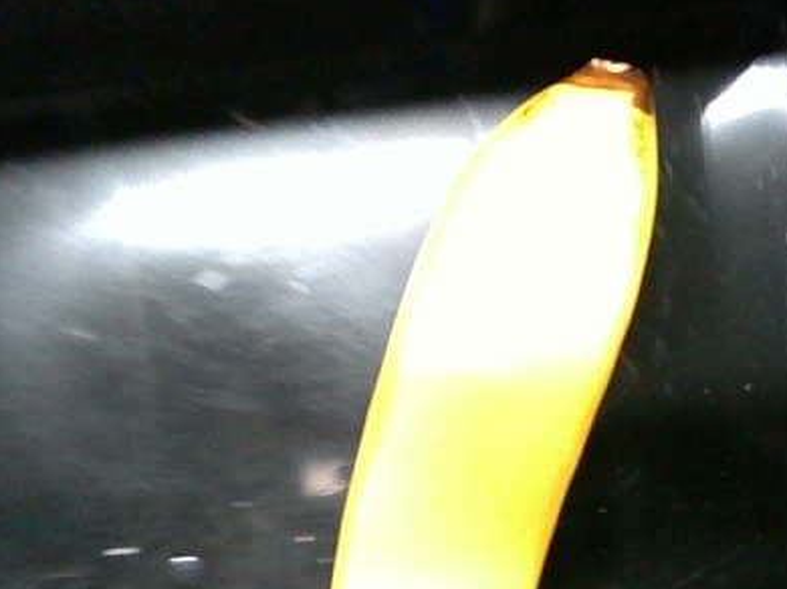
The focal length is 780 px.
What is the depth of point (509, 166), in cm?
11.2
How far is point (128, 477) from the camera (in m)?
0.183
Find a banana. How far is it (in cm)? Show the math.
Position in the image: (515, 307)
Endpoints: (363, 429), (567, 479)
Size in pixels = √((567 - 363)² + (479 - 429)²) = 210 px
Actual size ≈ 3.2 cm
Distance = focal length · actual size / size in pixels = 780 · 3.2 / 210 = 11.9 cm
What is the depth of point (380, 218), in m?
0.173
